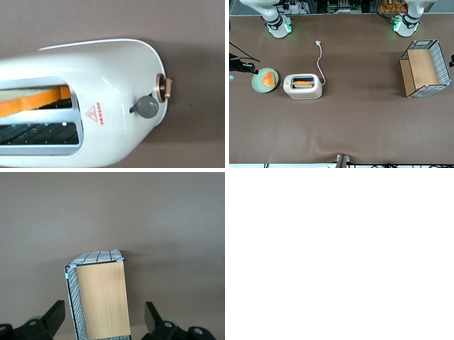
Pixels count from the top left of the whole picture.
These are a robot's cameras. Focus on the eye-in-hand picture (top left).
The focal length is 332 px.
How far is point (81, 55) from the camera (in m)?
0.35
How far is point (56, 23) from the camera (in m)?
0.51
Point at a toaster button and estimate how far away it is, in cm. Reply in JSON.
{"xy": [147, 106], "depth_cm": 34.2}
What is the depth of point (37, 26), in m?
0.52
